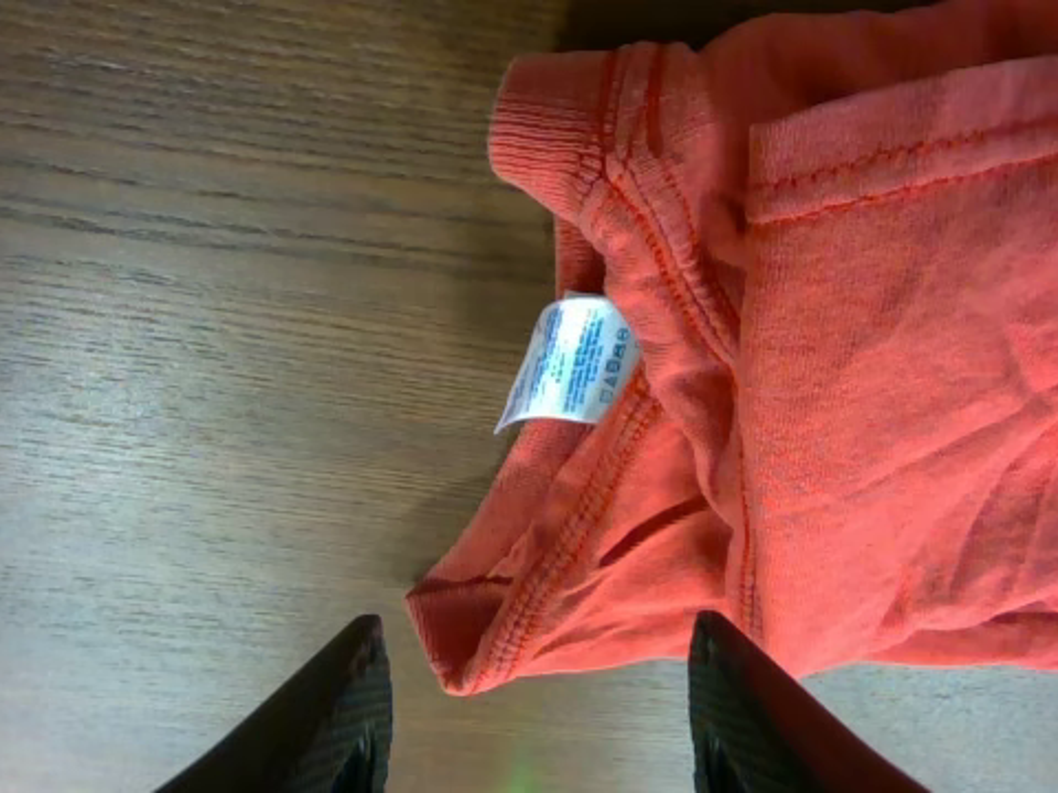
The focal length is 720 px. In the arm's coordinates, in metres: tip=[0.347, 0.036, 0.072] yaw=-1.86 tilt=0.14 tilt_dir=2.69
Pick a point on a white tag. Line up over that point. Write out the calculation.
White tag: at (583, 351)
Where the gripper would land: (549, 365)
Gap right in the picture: about 0.008 m
Gap up in the picture: about 0.005 m
Picture right, in the arm's axes = (cos(yaw), sin(yaw)) = (cos(-1.86), sin(-1.86)) = (-0.285, -0.958)
Picture up, in the arm's axes = (-sin(yaw), cos(yaw)) = (0.958, -0.285)
Move = gap right * picture right + gap up * picture up = 0.008 * (-0.285, -0.958) + 0.005 * (0.958, -0.285) = (0.003, -0.009) m
Goal = tip + move = (0.347, 0.036) + (0.003, -0.009) = (0.350, 0.027) m
Length of the move = sqrt(0.003^2 + (-0.009)^2) = 0.009 m
Lined up before moving (within 0.02 m)? 0.009 < 0.02, so yes
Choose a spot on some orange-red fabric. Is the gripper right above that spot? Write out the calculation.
Orange-red fabric: at (902, 210)
Where the gripper would land: (549, 365)
Gap right in the picture: about 0.053 m
Gap up in the picture: about 0.047 m
Picture right, in the arm's axes = (cos(yaw), sin(yaw)) = (cos(-1.86), sin(-1.86)) = (-0.285, -0.958)
Picture up, in the arm's axes = (-sin(yaw), cos(yaw)) = (0.958, -0.285)
Move = gap right * picture right + gap up * picture up = 0.053 * (-0.285, -0.958) + 0.047 * (0.958, -0.285) = (0.030, -0.064) m
Goal = tip + move = (0.347, 0.036) + (0.030, -0.064) = (0.377, -0.028) m
Length of the move = sqrt(0.030^2 + (-0.064)^2) = 0.071 m
Lined up (within 0.02 m)? 0.071 >= 0.02, so no
